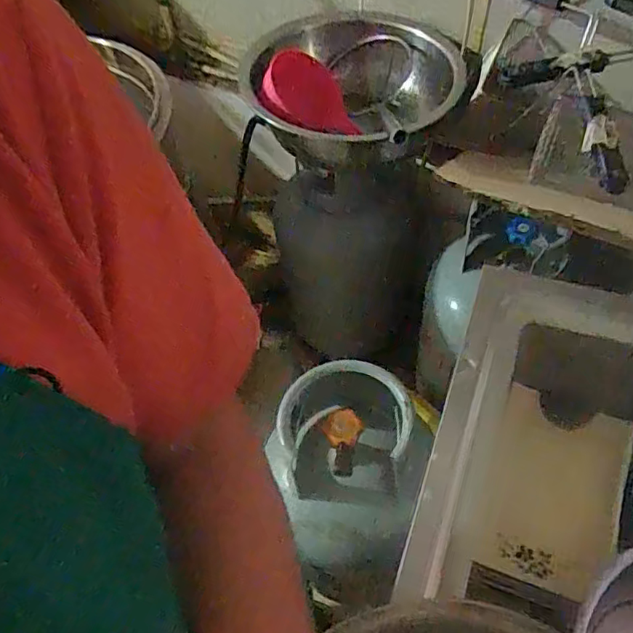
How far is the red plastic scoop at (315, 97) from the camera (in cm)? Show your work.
Edge pixels: (261, 82), (361, 132)
Actual span ≈ 20.0 cm
Apparent span = √((361 − 261)² + (132 − 82)²) = 112 px
Focal length ≈ 570 px
Distance = focal length × actual span ÷ apparent span = 570 × 20.0 ÷ 112 = 101.8 cm
